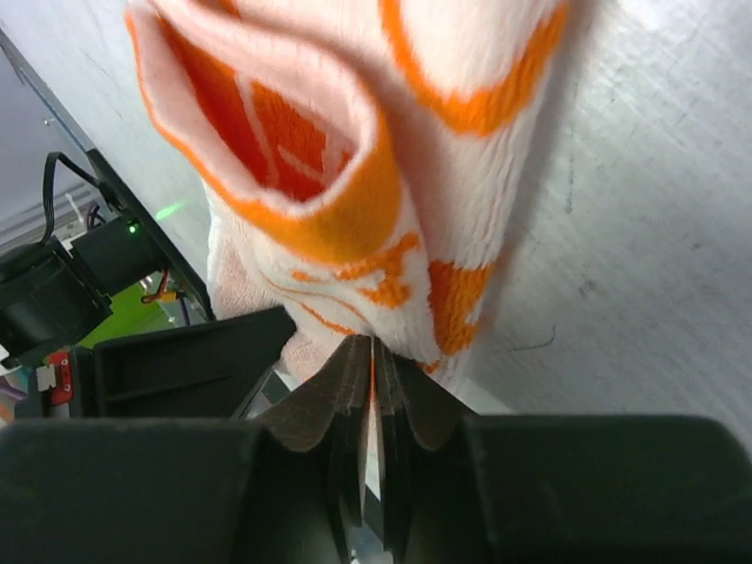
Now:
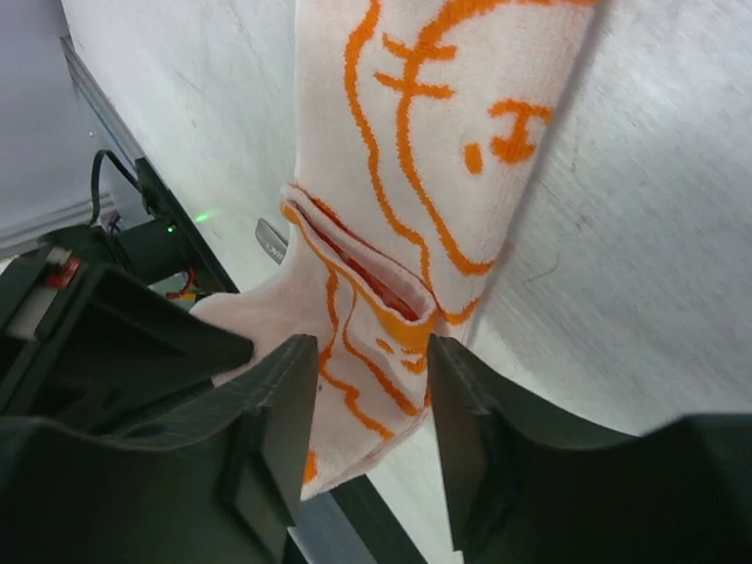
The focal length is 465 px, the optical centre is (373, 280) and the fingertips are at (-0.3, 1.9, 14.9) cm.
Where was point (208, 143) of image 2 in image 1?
[137, 137]
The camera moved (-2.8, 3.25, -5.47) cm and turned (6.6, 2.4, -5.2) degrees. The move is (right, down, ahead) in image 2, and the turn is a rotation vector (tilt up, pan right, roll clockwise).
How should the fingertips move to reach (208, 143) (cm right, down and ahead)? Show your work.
In image 1: (137, 137)
Lens distortion: small
With the camera's turn undone = (137, 137) rotated by (-6.6, -2.4, 5.2) degrees = (131, 170)
Parallax in x = 131 − 208 = -77 px
Pixels from centre = 131 − 373 = -242 px
Depth = (focal length × move right − pixels from centre × move ahead) / parallax = (465 × (-2.8) − (-242) × (-5.47)) / (-77) = (-1302 − 1323.74) / (-77) = -2625.74 / (-77) = 34.1 cm
Right of the camera ≈ -12.2 cm
Down from the camera ≈ -10.1 cm
From the fingertips = (right, down, depth) − fingertips = (-12.2, -10.1, 34.1) − (-0.3, 1.9, 14.9) = (-11.9, -12.0, 19.2) cm
Between the fingers? no
